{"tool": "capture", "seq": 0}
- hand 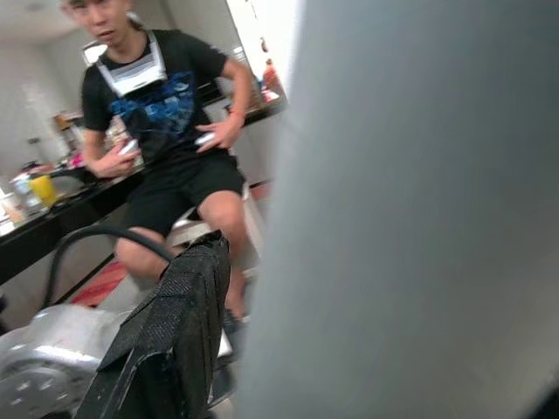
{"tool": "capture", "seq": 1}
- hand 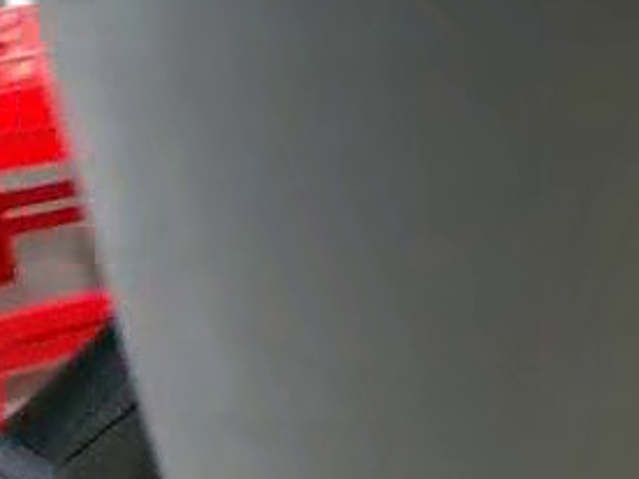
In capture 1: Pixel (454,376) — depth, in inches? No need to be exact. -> About 2 in from the camera.
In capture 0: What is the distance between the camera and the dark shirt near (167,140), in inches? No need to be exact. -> Depth: 39 in.
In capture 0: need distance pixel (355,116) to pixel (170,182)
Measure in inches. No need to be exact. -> approx 39 in
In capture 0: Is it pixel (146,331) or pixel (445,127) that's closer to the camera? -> The closer one is pixel (445,127).
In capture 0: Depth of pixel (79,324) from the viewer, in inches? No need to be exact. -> About 9 in from the camera.
